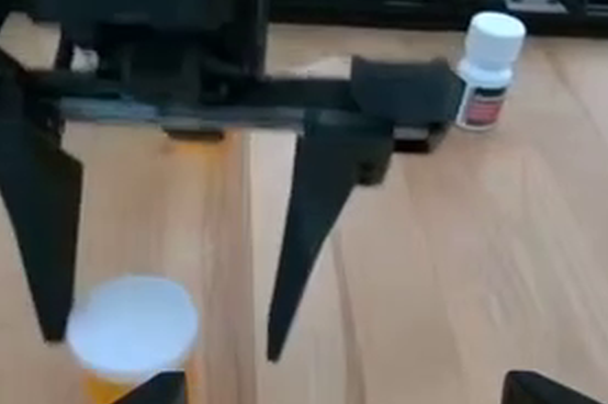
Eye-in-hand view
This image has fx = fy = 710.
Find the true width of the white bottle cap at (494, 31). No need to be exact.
33 mm

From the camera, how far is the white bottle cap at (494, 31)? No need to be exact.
424 mm

